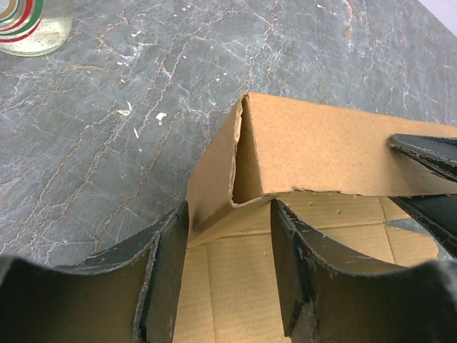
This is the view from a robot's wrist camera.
If a printed copy of the photo were rotated by 180 degrees once, where would the bottle near (36, 26) be, right or left?
=> right
If a hand at the photo's centre reaches for the bottle near (36, 26), does it go left or right?
=> left
